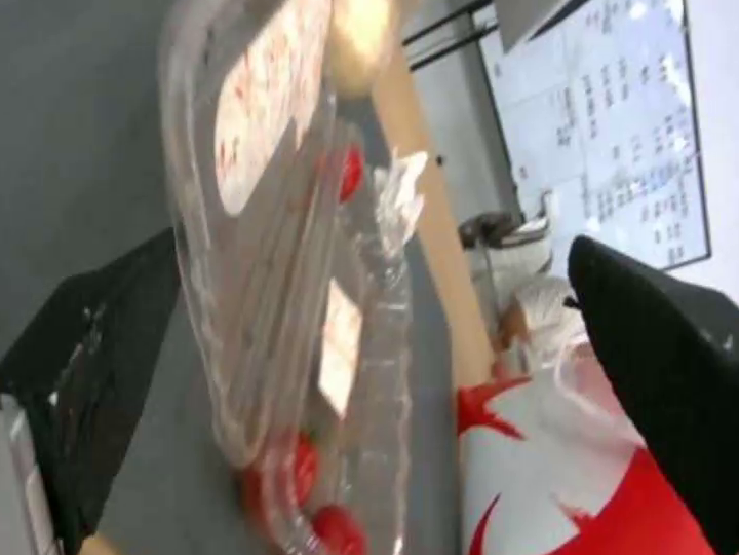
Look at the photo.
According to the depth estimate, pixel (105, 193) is 15.4 cm from the camera.
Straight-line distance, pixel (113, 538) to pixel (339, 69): 26.5 cm.
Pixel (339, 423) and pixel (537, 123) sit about 321.7 cm from each other.
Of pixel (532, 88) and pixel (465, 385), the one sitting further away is pixel (532, 88).
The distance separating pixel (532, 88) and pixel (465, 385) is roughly 277.2 cm.
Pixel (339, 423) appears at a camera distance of 25.1 cm.
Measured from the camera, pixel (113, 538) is 13.6 cm away.
